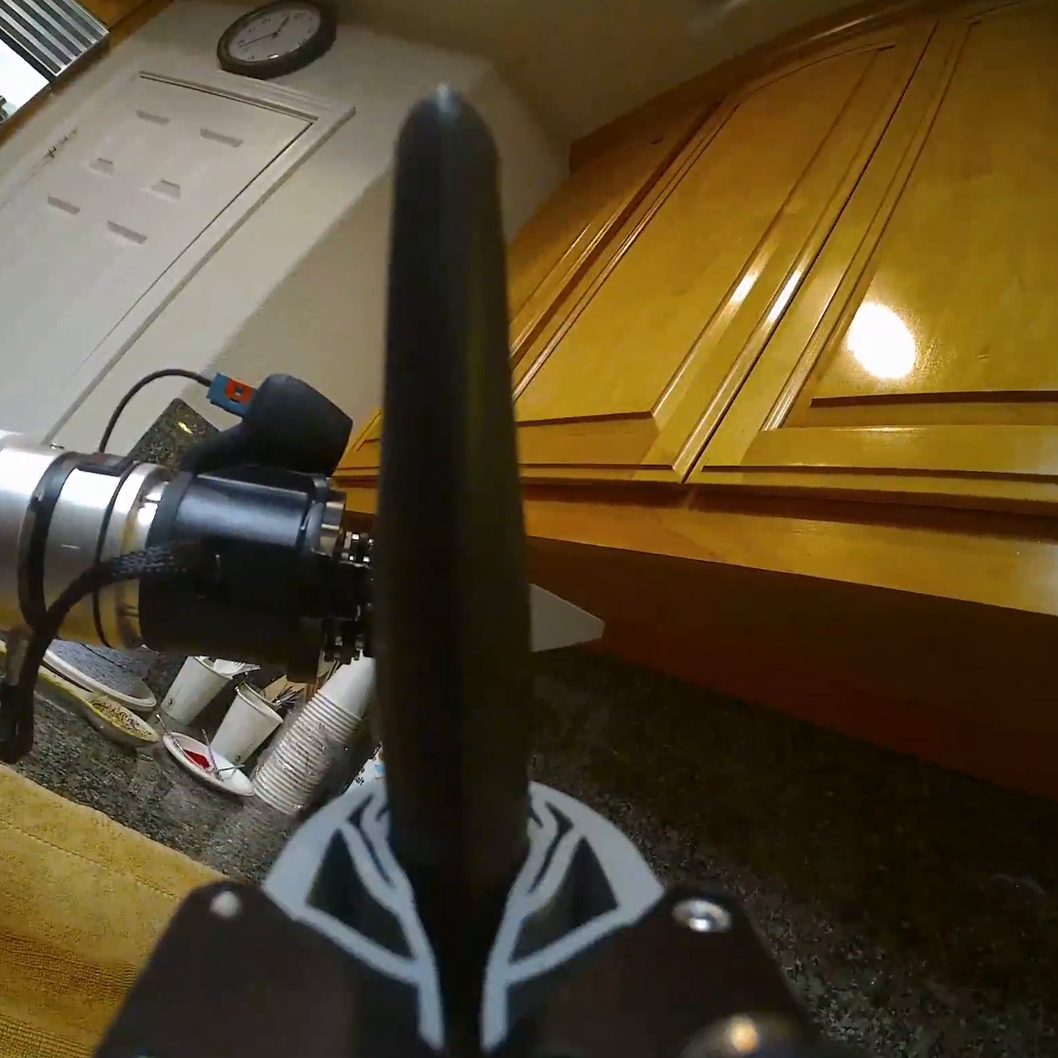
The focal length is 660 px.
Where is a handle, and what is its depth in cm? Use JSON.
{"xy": [446, 396], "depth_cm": 8.1}
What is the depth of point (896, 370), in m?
0.43
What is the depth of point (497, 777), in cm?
8.6
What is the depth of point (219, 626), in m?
0.23
